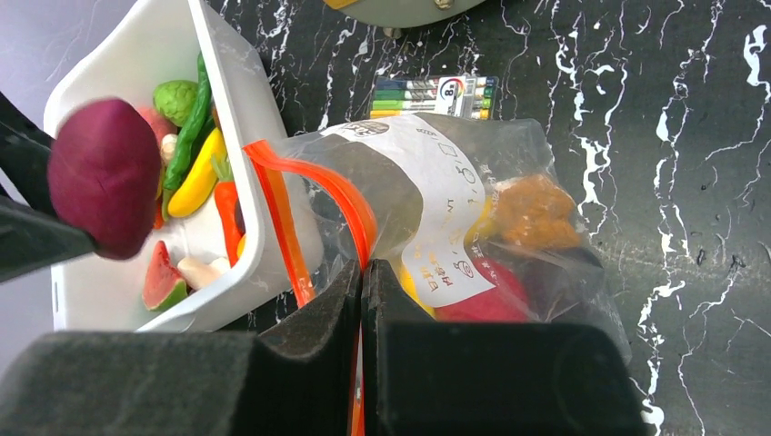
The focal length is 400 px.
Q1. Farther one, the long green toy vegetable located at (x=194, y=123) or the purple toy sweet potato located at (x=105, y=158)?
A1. The long green toy vegetable

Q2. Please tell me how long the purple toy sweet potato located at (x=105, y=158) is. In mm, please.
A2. 69 millimetres

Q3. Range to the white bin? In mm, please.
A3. 547 millimetres

